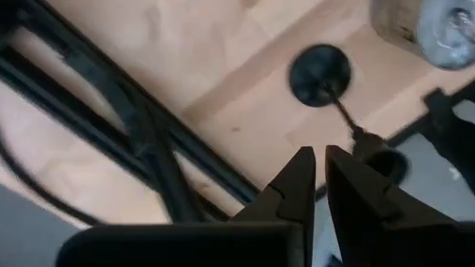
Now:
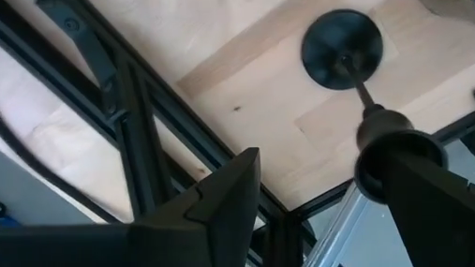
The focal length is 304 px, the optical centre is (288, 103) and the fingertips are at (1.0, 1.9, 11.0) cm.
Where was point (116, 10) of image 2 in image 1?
[126, 57]
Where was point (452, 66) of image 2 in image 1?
[404, 81]
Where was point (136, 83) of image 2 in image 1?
[152, 118]
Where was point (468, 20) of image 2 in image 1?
[413, 53]
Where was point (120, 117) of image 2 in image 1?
[146, 149]
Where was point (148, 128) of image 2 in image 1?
[170, 156]
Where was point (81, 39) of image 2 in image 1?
[104, 86]
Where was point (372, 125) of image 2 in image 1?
[362, 146]
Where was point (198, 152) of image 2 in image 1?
[205, 169]
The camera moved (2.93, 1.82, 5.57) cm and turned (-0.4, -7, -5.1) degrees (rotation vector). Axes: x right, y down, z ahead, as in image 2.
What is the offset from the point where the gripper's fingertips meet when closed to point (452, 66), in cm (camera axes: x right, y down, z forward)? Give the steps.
Same point in image 1: (404, 81)
Lens distortion: small
With the camera's turn undone = (404, 81) rotated by (0.4, 7, 5.1) degrees = (451, 90)
Parallax in y = 90 − 66 = 24 px
Pixels from centre = 90 − 103 = -13 px
Depth = (focal length × move down − pixels from centre × move ahead) ÷ parallax = (304 × 1.82 − (-13) × 5.57) ÷ 24 = (553.28 − (-72.41)) ÷ 24 = 625.69 ÷ 24 = 26.1 cm
Right of the camera = (x − centre x) × depth ÷ focal length = (452 − 288) × 26.1 ÷ 304 = 14.1 cm
Down from the camera = (y − centre y) × depth ÷ focal length = (66 − 103) × 26.1 ÷ 304 = -3.2 cm
From the fingertips = (right, down, depth) − fingertips = (14.1, -3.2, 26.1) − (1.0, 1.9, 11.0) = (13.1, -5.1, 15.1) cm
Is that point where the fingertips would close? no
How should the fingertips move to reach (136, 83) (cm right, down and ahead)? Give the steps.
Same point in image 1: (152, 118)
Lens distortion: small
With the camera's turn undone = (152, 118) rotated by (0.4, 7, 5.1) degrees = (194, 105)
Parallax in x = 194 − 136 = 58 px
Pixels from centre = 194 − 288 = -94 px
Depth = (focal length × move right − pixels from centre × move ahead) ÷ parallax = (304 × 2.93 − (-94) × 5.57) ÷ 58 = (890.72 − (-523.58)) ÷ 58 = 1414.3 ÷ 58 = 24.4 cm
Right of the camera = (x − centre x) × depth ÷ focal length = (136 − 288) × 24.4 ÷ 304 = -12.2 cm
Down from the camera = (y − centre y) × depth ÷ focal length = (83 − 103) × 24.4 ÷ 304 = -1.6 cm
From the fingertips = (right, down, depth) − fingertips = (-12.2, -1.6, 24.4) − (1.0, 1.9, 11.0) = (-13.2, -3.5, 13.4) cm
Is that point where the fingertips would close? no
